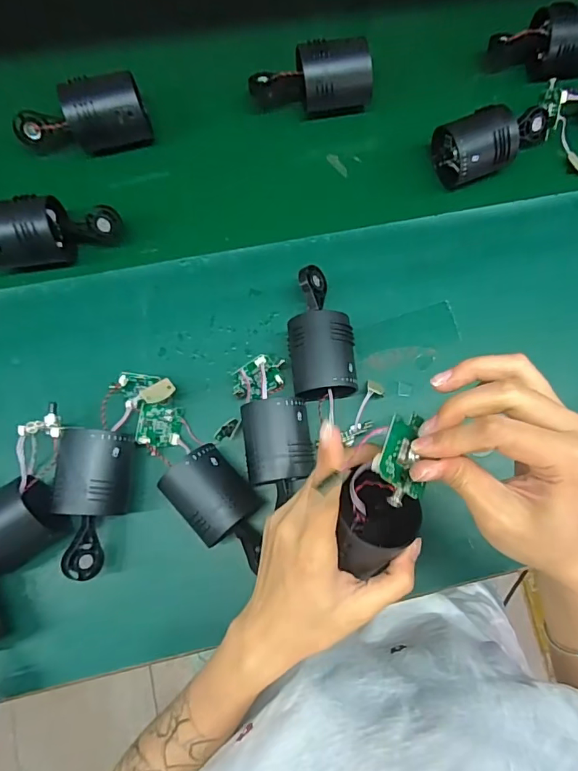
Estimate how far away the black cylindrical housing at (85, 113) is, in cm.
44.1
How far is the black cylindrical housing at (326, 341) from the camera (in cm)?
41.4
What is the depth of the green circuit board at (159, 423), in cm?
40.0
